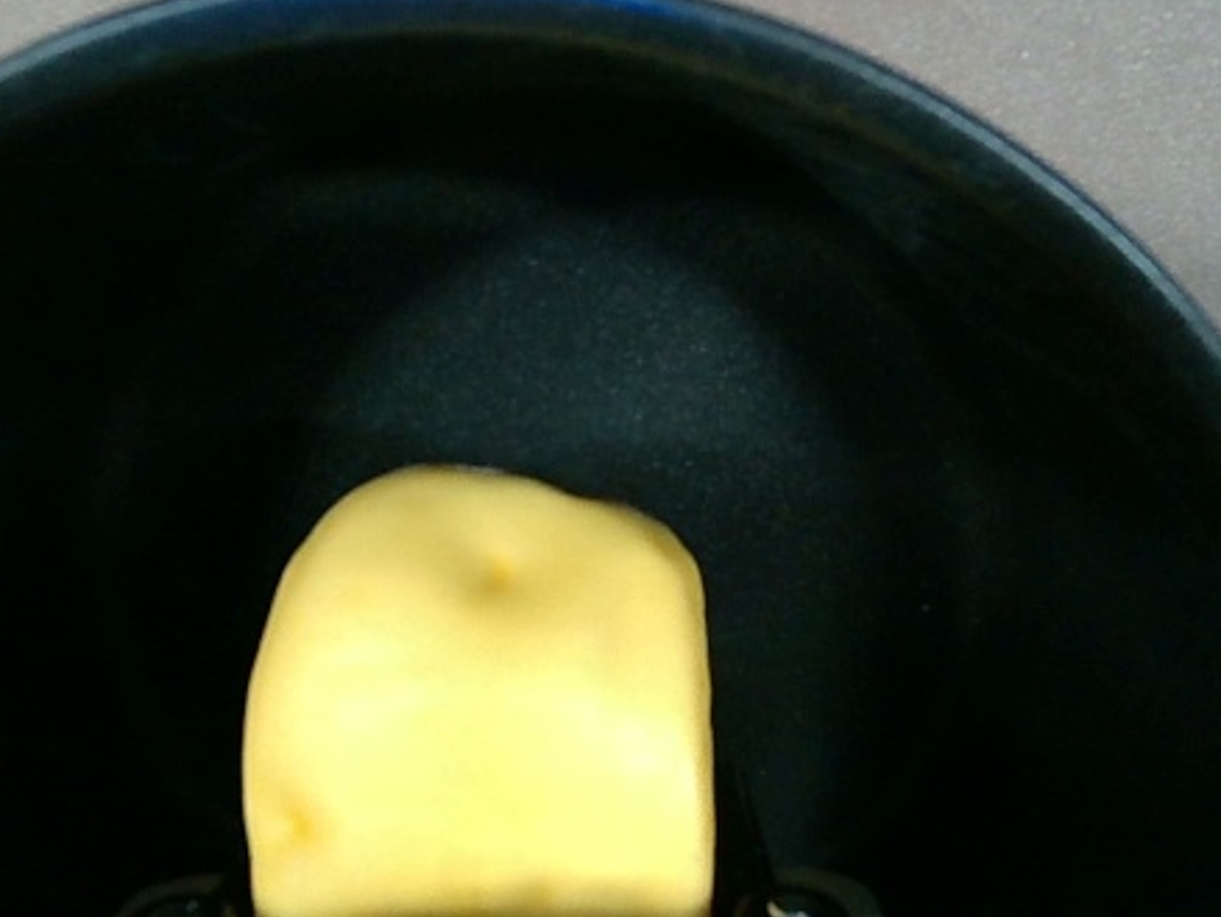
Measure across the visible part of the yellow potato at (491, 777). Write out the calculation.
Physical span ≈ 4.9 cm
Edge pixels: (243, 777), (709, 777)
Span in the image = 709 - 243 = 466 px
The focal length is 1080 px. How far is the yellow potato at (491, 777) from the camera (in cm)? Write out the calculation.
Distance from the camera = focal length × physical span / span in the image = 1080 × 4.9 / 466 = 11.4 cm
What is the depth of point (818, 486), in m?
0.171
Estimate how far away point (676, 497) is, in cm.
17.2
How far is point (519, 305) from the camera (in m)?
0.168
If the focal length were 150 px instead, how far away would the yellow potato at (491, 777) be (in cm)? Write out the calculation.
Distance from the camera = focal length × physical span / span in the image = 150 × 4.9 / 466 = 1.6 cm
